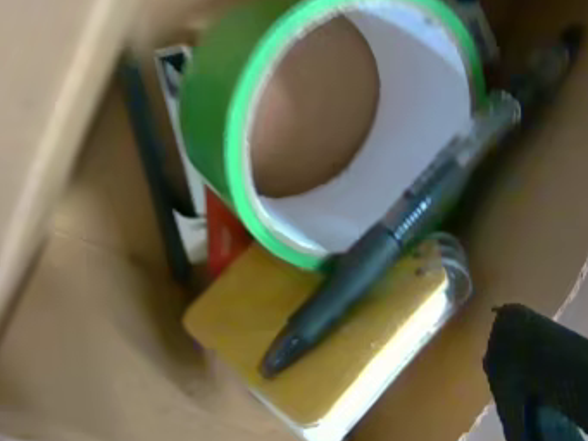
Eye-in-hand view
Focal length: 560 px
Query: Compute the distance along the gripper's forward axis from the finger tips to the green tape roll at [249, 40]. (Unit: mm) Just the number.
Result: 84
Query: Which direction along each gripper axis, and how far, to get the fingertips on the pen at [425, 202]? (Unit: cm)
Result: 6.3 right, then 2.1 down, then 7.5 forward
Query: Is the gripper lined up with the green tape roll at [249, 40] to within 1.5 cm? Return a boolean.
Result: false
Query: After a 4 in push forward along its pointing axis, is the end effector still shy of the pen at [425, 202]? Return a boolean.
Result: false
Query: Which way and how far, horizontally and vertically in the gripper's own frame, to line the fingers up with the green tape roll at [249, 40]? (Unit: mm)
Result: 8 right, then 27 up
